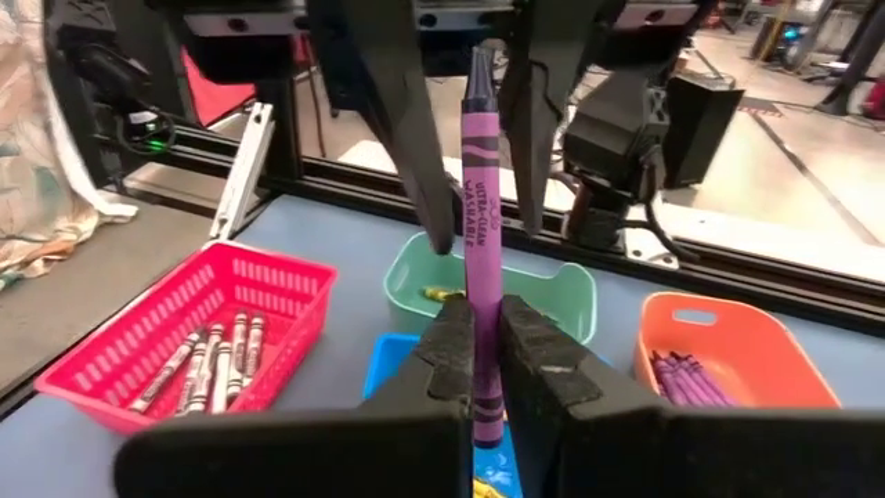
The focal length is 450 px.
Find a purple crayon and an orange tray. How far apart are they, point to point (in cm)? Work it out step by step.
Purple crayon: at (480, 129), depth ~ 9.2 cm
Orange tray: at (744, 347), depth ~ 34.6 cm
Gap across the image ~ 25.0 cm
Depth gap = 34.6 - 9.2 = 25.4 cm
Straight-line distance = sqrt(gap across the image**2 + depth gap**2) = sqrt(25.0**2 + 25.4**2) = 35.6 cm
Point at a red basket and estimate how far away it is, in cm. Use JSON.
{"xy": [231, 278], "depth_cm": 36.8}
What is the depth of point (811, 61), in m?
4.075
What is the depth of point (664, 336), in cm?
36.2
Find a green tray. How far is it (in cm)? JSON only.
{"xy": [560, 295], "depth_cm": 38.0}
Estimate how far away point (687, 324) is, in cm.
35.6
